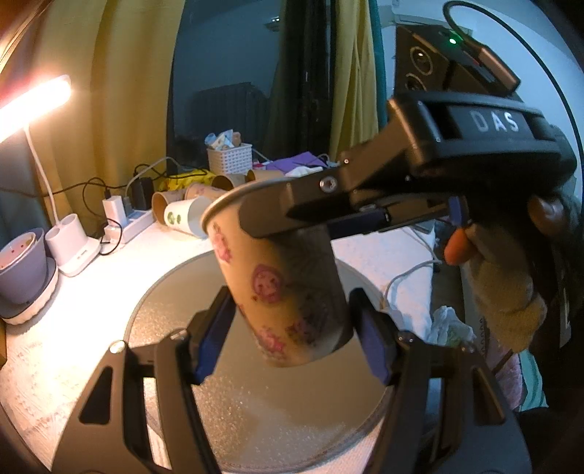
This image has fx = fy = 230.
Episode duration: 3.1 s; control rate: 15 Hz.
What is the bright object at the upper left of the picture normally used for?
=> Providing light
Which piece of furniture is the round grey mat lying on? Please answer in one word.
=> Table
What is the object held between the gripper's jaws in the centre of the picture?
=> It is a cup with a pink floral pattern.
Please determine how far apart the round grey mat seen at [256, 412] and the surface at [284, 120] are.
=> The direct distance between the round grey mat seen at [256, 412] and the surface at [284, 120] works out to 129.6 centimetres.
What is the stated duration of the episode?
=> 3.1 s
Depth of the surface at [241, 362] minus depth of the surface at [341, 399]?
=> The camera's distance to the surface at [241, 362] is greater than its distance to the surface at [341, 399] by 3.1 centimetres.
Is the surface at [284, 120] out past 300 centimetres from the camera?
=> nope
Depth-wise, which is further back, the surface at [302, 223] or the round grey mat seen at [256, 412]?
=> Comparing the round grey mat seen at [256, 412] and the surface at [302, 223], the more distant object is the round grey mat seen at [256, 412].
